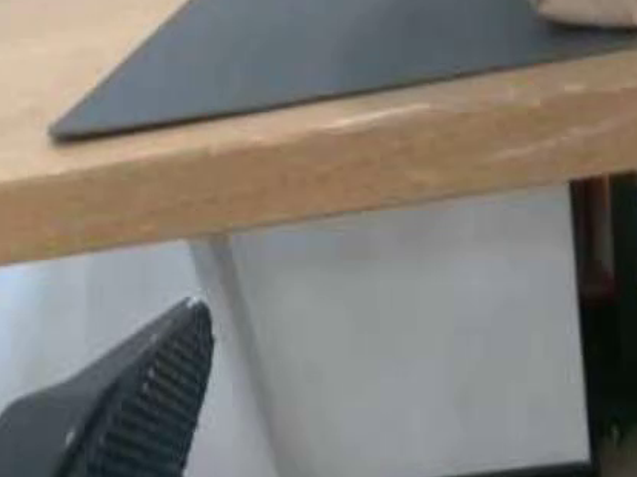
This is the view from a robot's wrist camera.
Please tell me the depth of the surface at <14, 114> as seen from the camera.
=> 315 millimetres.
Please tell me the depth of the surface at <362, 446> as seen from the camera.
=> 1121 millimetres.
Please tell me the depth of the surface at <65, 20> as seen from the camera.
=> 435 millimetres.
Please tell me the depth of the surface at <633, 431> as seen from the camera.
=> 1112 millimetres.
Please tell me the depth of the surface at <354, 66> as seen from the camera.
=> 253 millimetres.
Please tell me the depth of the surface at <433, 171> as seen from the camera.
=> 217 millimetres.
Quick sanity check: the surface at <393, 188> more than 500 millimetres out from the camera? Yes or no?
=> No.
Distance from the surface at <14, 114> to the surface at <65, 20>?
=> 133 millimetres.
